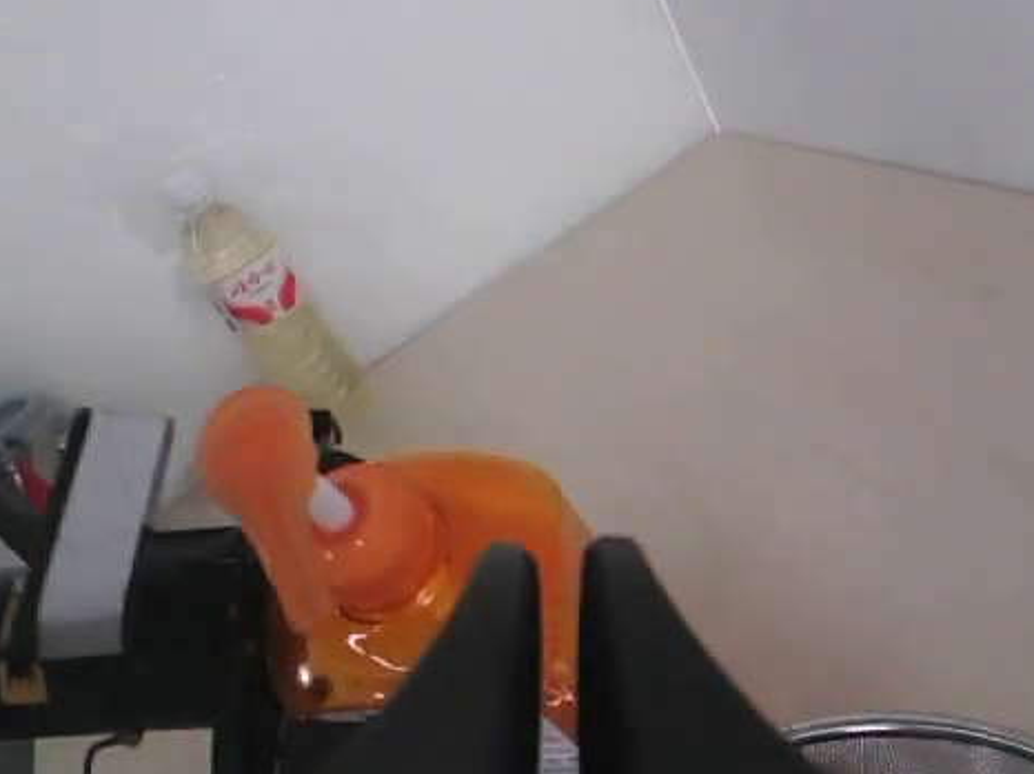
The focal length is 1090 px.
Operator: Could a parallel gripper set to 100 mm close around the bottle located at 238,262? True or false?
Robot: true
Operator: Give me the longest visible dimension of the bottle located at 238,262. Use millimeters. Just the number.
Robot: 213
